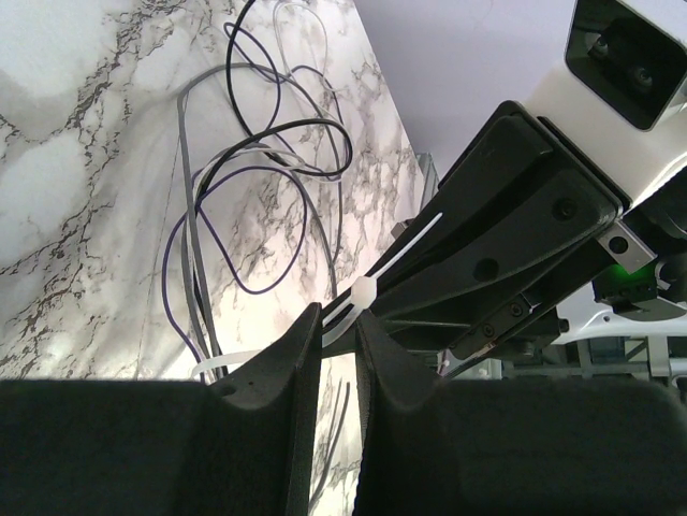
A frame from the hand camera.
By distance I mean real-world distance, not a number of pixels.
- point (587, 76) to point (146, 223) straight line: 189 mm.
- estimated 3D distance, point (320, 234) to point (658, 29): 245 mm.
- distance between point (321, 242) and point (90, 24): 198 mm.
